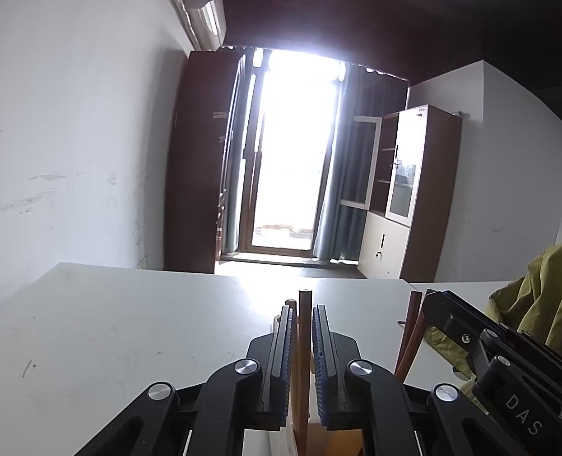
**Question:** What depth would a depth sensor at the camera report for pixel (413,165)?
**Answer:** About 7.1ft

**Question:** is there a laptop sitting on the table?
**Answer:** No, there's no laptop on the table.

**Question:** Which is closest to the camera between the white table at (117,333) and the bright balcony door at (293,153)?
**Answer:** The white table

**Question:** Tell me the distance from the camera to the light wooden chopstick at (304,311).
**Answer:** About 0.4ft

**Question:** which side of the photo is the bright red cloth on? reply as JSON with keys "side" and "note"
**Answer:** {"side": "right", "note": "the cloth is olive green, not bright red"}

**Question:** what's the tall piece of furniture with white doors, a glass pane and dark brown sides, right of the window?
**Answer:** It's a cabinet.

